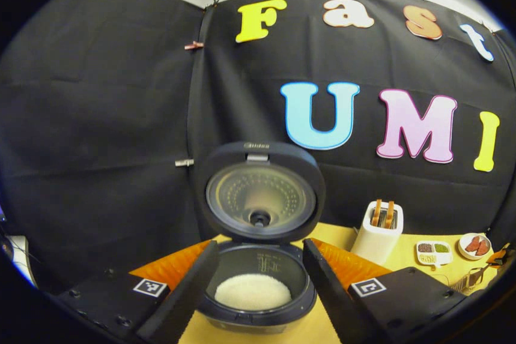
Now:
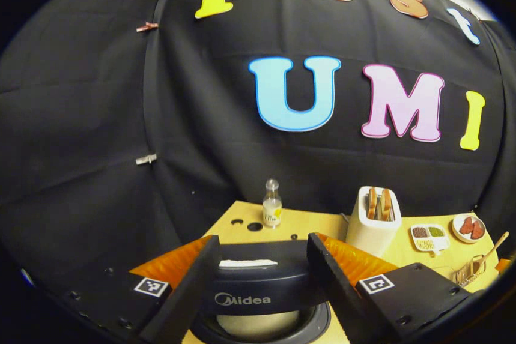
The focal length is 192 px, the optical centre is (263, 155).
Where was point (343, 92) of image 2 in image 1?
[361, 115]
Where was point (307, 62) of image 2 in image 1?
[330, 87]
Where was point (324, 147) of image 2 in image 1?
[343, 165]
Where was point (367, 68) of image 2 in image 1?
[383, 93]
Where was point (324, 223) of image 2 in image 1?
[336, 235]
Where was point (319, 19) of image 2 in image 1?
[342, 47]
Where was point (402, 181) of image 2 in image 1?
[414, 201]
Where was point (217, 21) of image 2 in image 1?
[255, 45]
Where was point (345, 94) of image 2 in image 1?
[362, 117]
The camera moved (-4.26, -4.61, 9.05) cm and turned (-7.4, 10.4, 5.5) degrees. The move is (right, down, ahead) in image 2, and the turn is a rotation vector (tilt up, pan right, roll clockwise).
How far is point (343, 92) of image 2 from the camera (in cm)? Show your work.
Same point in image 1: (361, 115)
Lens distortion: too large to triangulate
Depth by eye: about 58.3 cm
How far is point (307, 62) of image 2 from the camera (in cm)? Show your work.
Same point in image 1: (330, 87)
Lens distortion: too large to triangulate
Depth by eye: about 58.7 cm
